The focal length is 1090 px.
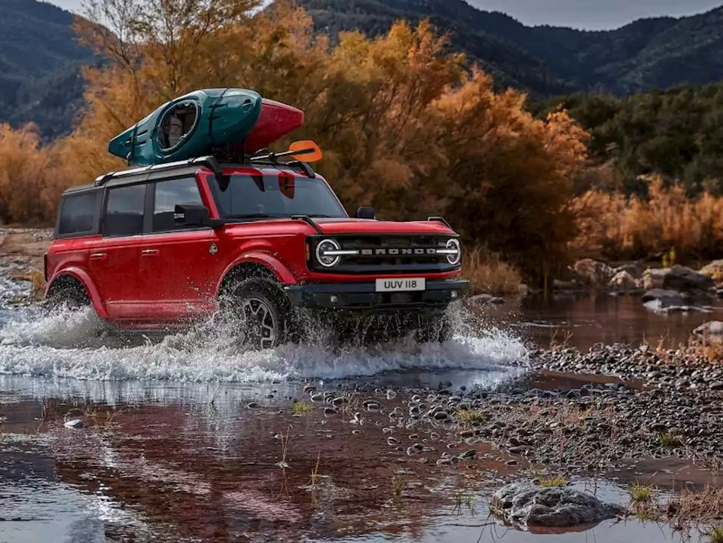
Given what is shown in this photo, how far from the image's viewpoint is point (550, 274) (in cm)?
3302

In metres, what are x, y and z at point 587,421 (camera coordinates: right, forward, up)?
(1.58, 7.64, -1.05)

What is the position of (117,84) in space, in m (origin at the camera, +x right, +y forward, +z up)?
(-5.53, 24.70, 4.23)

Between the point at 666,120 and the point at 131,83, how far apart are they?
5331cm

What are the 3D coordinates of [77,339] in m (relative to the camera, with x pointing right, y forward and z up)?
(-3.39, 12.99, -0.81)

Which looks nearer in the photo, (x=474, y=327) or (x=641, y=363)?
(x=641, y=363)

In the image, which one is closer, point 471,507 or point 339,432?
point 471,507

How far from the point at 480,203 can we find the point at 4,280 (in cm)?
1476

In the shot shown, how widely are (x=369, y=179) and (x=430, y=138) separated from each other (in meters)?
3.75

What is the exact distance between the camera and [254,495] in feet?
18.0

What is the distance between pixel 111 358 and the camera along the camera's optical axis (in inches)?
441

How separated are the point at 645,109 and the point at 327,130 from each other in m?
51.6

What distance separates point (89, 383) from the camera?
33.0 ft

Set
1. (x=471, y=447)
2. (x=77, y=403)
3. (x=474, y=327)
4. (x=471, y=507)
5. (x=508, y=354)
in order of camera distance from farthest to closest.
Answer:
(x=474, y=327)
(x=508, y=354)
(x=77, y=403)
(x=471, y=447)
(x=471, y=507)

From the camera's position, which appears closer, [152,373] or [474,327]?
[152,373]

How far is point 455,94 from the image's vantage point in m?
33.6

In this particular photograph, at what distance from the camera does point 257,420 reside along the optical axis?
25.8 feet

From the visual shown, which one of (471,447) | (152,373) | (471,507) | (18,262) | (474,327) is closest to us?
(471,507)

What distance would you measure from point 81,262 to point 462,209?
19.7 meters

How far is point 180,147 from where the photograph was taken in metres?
12.8

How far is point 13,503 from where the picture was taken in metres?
5.22

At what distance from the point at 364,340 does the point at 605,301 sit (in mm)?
17565

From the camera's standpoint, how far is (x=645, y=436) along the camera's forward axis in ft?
23.9
